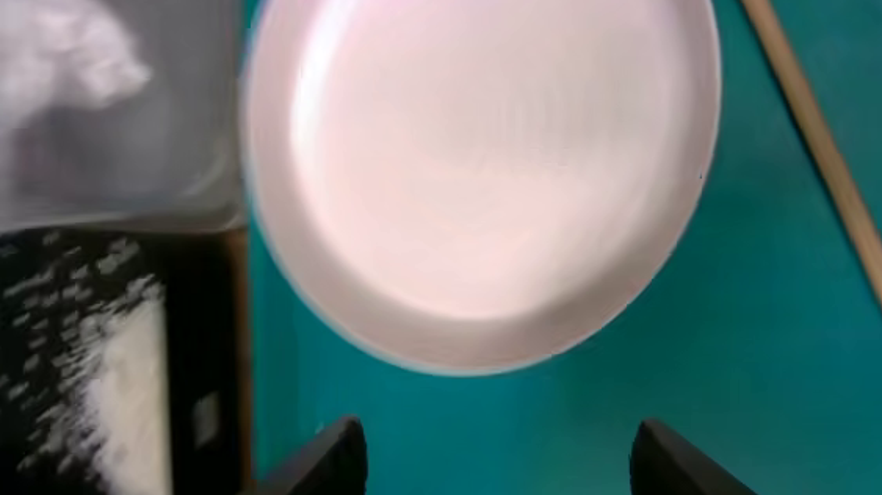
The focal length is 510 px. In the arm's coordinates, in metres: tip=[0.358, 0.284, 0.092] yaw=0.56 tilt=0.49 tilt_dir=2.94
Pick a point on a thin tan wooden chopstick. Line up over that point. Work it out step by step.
Thin tan wooden chopstick: at (862, 229)
Spot straight below the gripper: (593, 330)
Gap right in the image ≈ 0.081 m
Gap up in the image ≈ 0.038 m
Image right, in the arm's axes = (cos(yaw), sin(yaw)) = (cos(0.56), sin(0.56)) = (0.847, 0.531)
Image up, in the arm's axes = (-sin(yaw), cos(yaw)) = (-0.531, 0.847)
Move = gap right · image right + gap up · image up = 0.081 · (0.847, 0.531) + 0.038 · (-0.531, 0.847) = (0.048, 0.075) m
Target = tip + move = (0.358, 0.284) + (0.048, 0.075) = (0.406, 0.359) m
Distance to move = √(0.048² + 0.075²) = 0.089 m
Already lined up (within 0.02 m)? 0.089 ≥ 0.02, so no
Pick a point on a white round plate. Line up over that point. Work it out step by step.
White round plate: at (481, 112)
Spot straight below the gripper: (593, 330)
Gap right in the image ≈ -0.049 m
Gap up in the image ≈ 0.082 m
Image right, in the arm's axes = (cos(yaw), sin(yaw)) = (cos(0.56), sin(0.56)) = (0.847, 0.531)
Image up, in the arm's axes = (-sin(yaw), cos(yaw)) = (-0.531, 0.847)
Move = gap right · image right + gap up · image up = -0.049 · (0.847, 0.531) + 0.082 · (-0.531, 0.847) = (-0.085, 0.043) m
Target = tip + move = (0.358, 0.284) + (-0.085, 0.043) = (0.273, 0.327) m
Distance to move = √((-0.085)² + 0.043²) = 0.095 m
Already lined up (within 0.02 m)? 0.095 ≥ 0.02, so no
